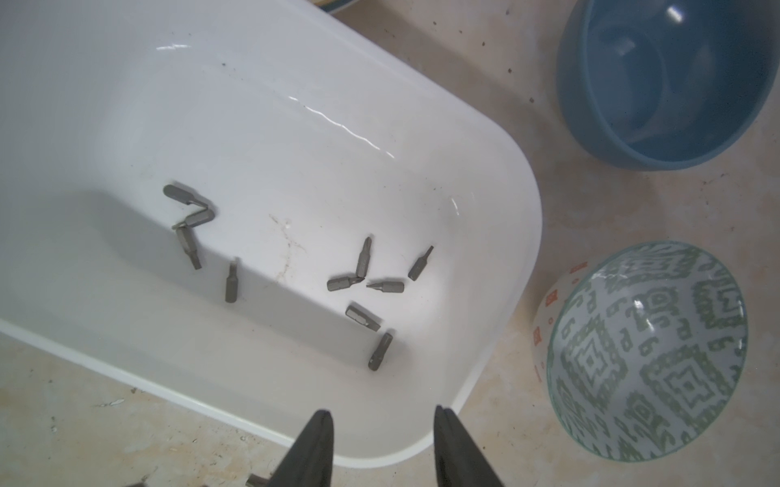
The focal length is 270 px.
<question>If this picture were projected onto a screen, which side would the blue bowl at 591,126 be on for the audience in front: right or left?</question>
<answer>right</answer>
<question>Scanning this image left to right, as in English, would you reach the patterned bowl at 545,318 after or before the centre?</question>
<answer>after</answer>
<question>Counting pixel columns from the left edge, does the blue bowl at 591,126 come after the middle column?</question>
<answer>yes</answer>
